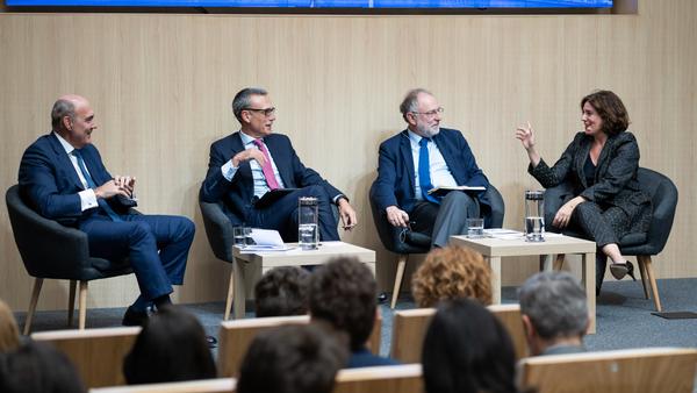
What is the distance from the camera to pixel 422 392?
11.9 ft

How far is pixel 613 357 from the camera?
3910 mm

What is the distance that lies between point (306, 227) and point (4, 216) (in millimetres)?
2622

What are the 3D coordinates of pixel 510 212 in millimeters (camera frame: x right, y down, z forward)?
(1115, 108, 12292)

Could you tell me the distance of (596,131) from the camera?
443 inches

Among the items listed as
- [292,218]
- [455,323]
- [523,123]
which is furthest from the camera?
[523,123]

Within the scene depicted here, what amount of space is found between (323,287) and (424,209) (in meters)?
6.75

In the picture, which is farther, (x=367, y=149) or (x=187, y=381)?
(x=367, y=149)

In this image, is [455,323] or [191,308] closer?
[455,323]

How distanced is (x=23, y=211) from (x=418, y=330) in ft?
14.7

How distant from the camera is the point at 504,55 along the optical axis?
12.1 metres

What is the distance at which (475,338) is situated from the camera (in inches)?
137

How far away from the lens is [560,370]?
380cm

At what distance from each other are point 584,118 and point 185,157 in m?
2.54

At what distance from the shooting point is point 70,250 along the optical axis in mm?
8937

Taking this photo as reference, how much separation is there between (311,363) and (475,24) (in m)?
9.15

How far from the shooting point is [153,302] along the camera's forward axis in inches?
360

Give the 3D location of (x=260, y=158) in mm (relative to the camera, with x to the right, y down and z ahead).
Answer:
(-511, -220, 10396)

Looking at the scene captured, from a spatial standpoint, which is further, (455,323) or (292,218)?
(292,218)

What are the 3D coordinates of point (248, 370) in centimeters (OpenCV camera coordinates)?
(-18, 30, 314)

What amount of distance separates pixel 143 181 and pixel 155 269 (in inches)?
92.9

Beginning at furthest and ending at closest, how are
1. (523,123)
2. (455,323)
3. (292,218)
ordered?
1. (523,123)
2. (292,218)
3. (455,323)

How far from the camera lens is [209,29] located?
1139cm
